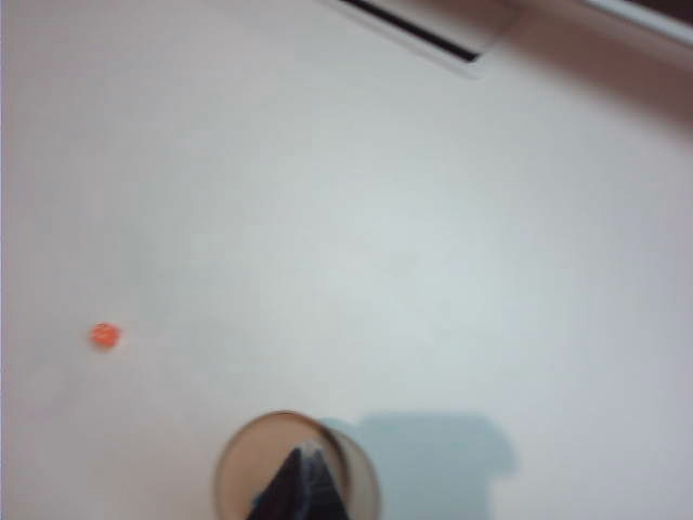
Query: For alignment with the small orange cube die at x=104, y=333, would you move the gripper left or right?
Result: left
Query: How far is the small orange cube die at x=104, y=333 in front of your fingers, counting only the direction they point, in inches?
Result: 7
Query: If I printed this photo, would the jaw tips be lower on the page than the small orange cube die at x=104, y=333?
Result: yes
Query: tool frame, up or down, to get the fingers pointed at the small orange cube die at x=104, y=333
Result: down
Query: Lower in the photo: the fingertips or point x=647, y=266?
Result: the fingertips
